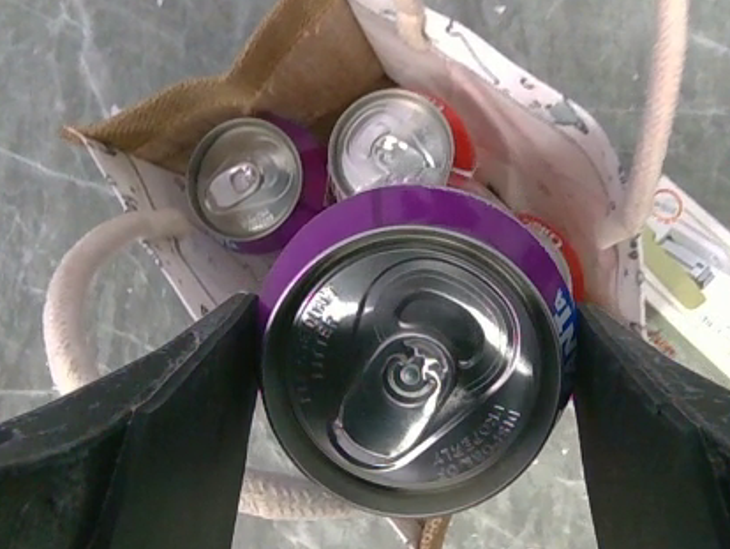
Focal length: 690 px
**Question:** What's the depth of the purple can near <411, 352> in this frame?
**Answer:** Approximately 12.5 centimeters.

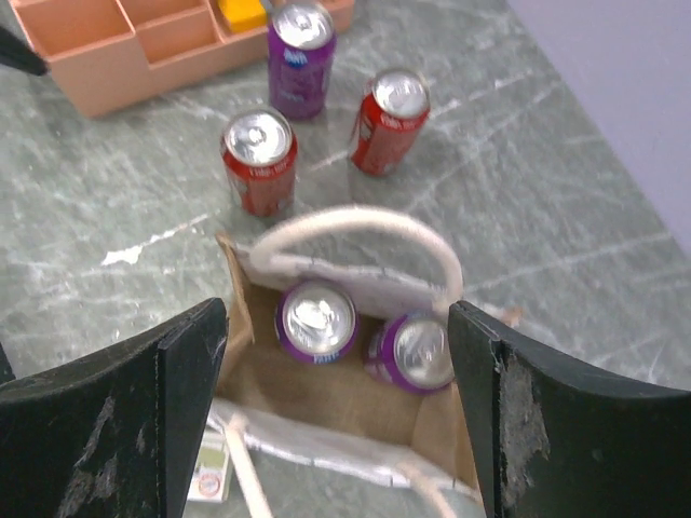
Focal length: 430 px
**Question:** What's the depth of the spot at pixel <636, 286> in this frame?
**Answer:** Approximately 50.4 centimeters.

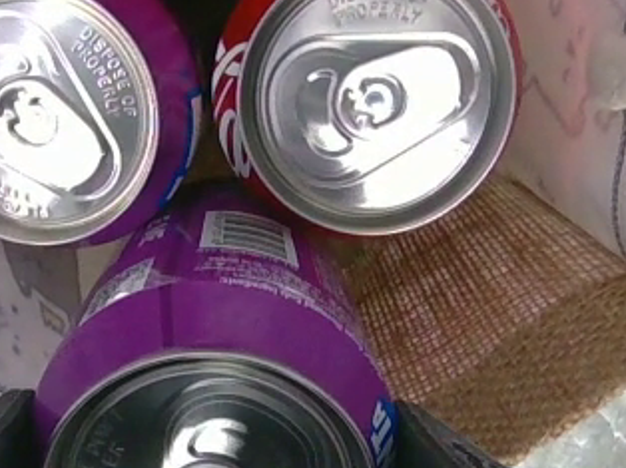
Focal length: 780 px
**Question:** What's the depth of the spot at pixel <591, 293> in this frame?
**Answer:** Approximately 15.4 centimeters.

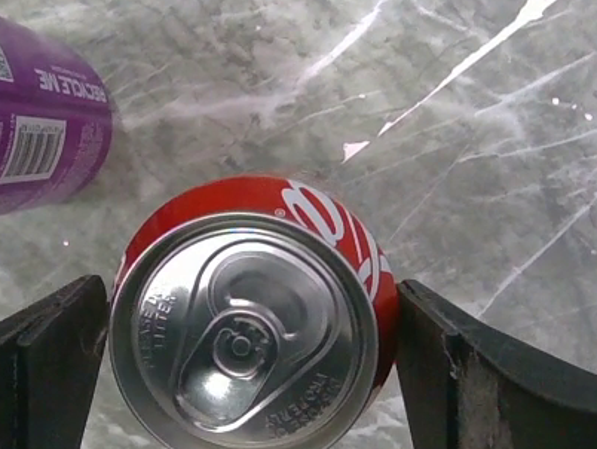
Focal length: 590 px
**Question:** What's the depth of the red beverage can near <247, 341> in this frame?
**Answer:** Approximately 11.5 centimeters.

